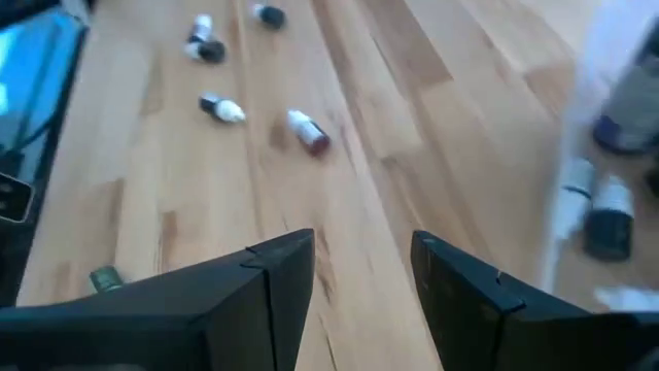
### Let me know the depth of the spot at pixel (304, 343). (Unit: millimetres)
Looks like 201mm.

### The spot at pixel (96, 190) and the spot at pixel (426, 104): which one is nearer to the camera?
That's the spot at pixel (426, 104).

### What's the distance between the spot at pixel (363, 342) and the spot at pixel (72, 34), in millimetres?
580mm

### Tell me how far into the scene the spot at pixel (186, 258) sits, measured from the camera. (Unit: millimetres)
It's roughly 251mm from the lens.

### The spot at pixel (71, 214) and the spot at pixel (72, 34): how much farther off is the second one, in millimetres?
It's 175mm deeper.

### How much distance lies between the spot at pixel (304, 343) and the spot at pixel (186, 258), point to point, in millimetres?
The distance is about 113mm.

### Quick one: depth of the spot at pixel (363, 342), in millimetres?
The depth is 193mm.

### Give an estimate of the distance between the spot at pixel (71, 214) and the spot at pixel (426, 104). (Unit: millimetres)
About 330mm apart.

